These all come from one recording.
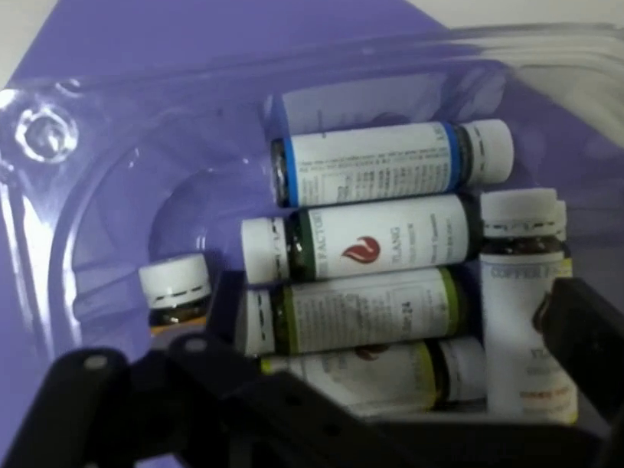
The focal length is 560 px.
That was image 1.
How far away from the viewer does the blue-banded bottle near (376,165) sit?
Approximately 183 mm.
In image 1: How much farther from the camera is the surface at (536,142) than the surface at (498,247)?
It's 34 mm deeper.
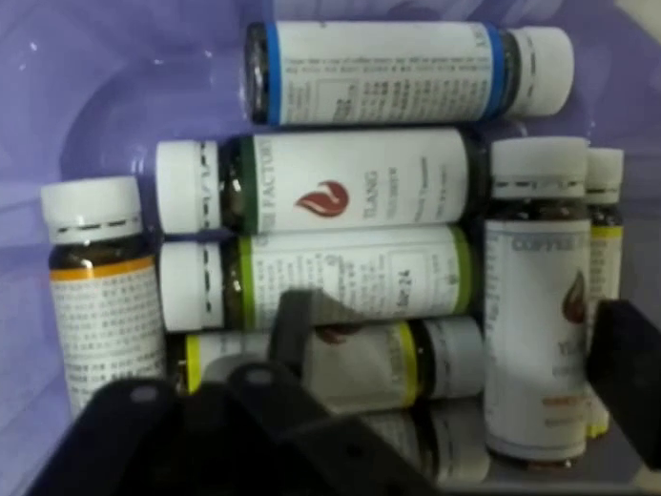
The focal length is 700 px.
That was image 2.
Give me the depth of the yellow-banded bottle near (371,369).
About 176 mm.
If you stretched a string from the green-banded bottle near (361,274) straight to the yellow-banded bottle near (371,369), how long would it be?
roughly 25 mm
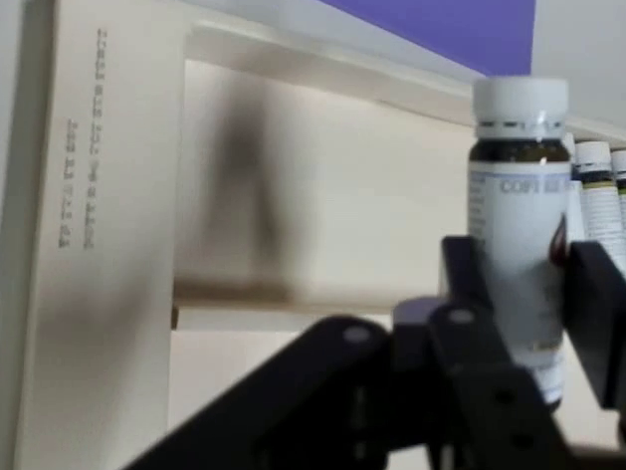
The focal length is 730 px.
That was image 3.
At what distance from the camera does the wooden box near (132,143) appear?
The wooden box near (132,143) sits about 210 mm away.
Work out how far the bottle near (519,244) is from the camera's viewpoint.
The bottle near (519,244) sits about 157 mm away.
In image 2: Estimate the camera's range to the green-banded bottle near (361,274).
The depth is 172 mm.
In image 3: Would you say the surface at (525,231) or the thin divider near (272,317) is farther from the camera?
The thin divider near (272,317) is deeper.
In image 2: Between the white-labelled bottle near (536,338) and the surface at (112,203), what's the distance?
My estimate is 105 mm.
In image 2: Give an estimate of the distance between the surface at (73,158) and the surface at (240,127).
I'd say 43 mm.
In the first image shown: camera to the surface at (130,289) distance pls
Roughly 200 mm from the viewpoint.
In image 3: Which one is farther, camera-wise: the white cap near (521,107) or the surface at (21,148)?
It would be the surface at (21,148).
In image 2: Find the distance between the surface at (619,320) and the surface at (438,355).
About 46 mm apart.
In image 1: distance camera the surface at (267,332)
Somewhere near 185 mm.
